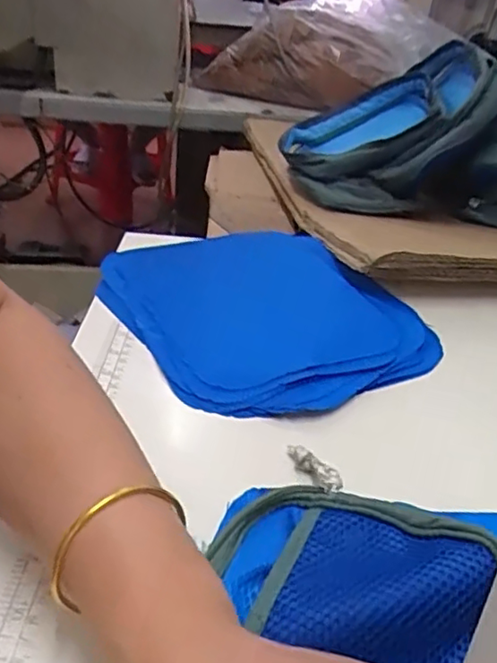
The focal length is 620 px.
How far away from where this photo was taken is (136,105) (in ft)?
3.722

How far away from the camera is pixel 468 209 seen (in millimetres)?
776

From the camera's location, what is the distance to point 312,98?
1.166m

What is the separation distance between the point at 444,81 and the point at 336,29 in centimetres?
39.1

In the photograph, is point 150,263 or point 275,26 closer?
point 150,263

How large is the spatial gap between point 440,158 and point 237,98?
632 millimetres

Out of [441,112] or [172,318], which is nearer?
[172,318]

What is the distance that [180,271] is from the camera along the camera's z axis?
56.1cm

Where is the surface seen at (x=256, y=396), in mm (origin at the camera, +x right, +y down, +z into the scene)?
(6, 44, 422)

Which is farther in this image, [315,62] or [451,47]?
[315,62]

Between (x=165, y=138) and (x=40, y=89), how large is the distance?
1.354 metres

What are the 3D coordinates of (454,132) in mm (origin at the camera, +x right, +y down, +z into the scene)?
(241, -233, 711)

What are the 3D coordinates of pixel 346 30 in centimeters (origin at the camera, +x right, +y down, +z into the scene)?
(18.5, -56.9, 115.5)

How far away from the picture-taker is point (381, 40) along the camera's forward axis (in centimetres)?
115.9

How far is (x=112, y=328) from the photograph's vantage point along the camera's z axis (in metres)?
0.508

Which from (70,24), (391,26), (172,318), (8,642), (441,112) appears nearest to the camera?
(8,642)

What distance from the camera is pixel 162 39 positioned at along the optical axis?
1094mm

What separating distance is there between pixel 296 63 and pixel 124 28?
31.6 cm

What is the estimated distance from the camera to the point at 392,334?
492 mm

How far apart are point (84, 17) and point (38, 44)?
0.113m

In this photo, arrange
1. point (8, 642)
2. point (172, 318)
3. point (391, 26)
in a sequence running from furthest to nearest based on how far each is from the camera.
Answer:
point (391, 26)
point (172, 318)
point (8, 642)

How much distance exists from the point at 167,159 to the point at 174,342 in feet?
7.245

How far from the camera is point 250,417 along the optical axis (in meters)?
0.419
